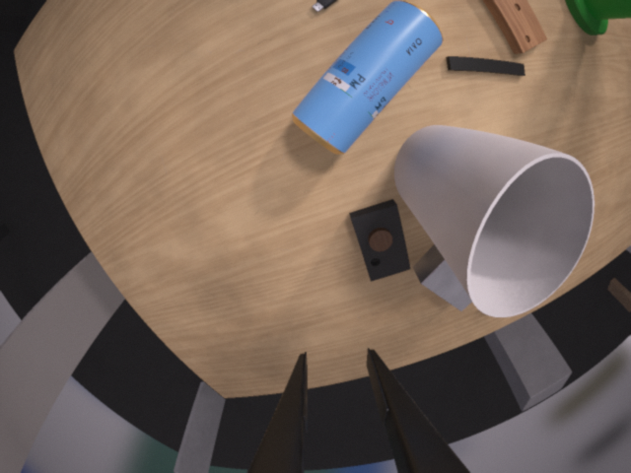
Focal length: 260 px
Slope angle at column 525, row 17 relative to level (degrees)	0°
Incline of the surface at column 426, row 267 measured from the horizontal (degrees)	90°
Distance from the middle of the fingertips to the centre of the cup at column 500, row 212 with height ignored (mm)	124mm
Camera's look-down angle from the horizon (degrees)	62°
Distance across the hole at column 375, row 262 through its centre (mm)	10mm
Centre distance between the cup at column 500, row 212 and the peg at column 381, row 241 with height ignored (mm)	88mm
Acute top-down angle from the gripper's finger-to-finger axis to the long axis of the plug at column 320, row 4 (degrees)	42°
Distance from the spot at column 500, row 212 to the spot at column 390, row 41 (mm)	165mm
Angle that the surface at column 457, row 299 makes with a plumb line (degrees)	90°
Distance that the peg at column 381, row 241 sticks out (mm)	7mm
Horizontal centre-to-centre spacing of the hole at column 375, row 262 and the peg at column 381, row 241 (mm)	28mm
